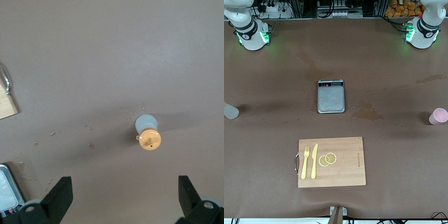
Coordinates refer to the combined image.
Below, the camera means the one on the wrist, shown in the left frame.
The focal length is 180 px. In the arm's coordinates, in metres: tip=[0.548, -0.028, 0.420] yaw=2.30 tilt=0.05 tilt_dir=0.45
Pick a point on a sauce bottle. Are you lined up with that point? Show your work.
Sauce bottle: at (147, 133)
Going straight down, the gripper lands at: (135, 109)
Gap right in the image ≈ 0.032 m
Gap up in the image ≈ -0.035 m
Image right, in the arm's axes = (cos(yaw), sin(yaw)) = (cos(2.30), sin(2.30)) = (-0.666, 0.746)
Image up, in the arm's axes = (-sin(yaw), cos(yaw)) = (-0.746, -0.666)
Move = gap right × image right + gap up × image up = 0.032 × (-0.666, 0.746) + (-0.035) × (-0.746, -0.666) = (0.005, 0.047) m
Goal = tip + move = (0.548, -0.028) + (0.005, 0.047) = (0.553, 0.019) m
Length of the move = √(0.005² + 0.047²) = 0.047 m
Lined up (within 0.02 m)? 0.047 ≥ 0.02, so no
